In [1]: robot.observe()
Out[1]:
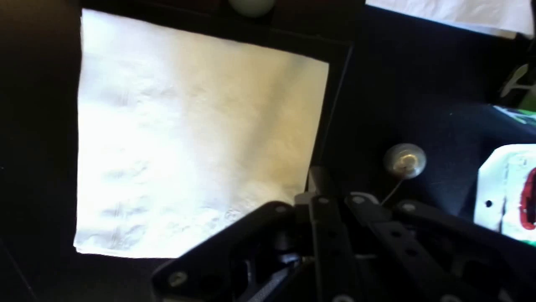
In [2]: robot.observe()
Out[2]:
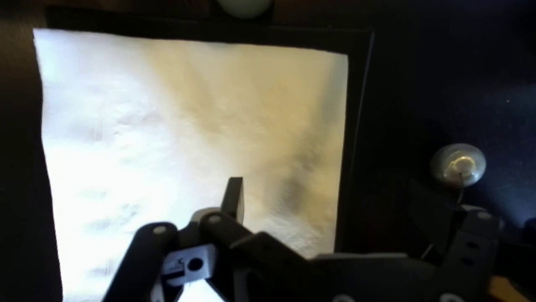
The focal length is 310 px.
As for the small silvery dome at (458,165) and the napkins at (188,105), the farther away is the small silvery dome.
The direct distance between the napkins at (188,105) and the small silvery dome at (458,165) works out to 8.6 in.
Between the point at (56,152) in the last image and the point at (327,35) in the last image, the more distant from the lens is the point at (327,35) in the last image.
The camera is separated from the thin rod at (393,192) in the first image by 13.8 in.
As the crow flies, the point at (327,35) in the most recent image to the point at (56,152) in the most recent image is 7.1 in.
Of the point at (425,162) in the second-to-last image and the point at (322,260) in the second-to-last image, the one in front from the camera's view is the point at (322,260) in the second-to-last image.
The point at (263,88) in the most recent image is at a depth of 6.7 in.
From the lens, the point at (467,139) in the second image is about 10.7 in away.
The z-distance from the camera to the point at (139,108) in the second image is 6.7 in.
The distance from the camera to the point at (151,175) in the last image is 7.0 in.
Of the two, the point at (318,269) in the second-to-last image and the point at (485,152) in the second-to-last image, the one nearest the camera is the point at (318,269) in the second-to-last image.
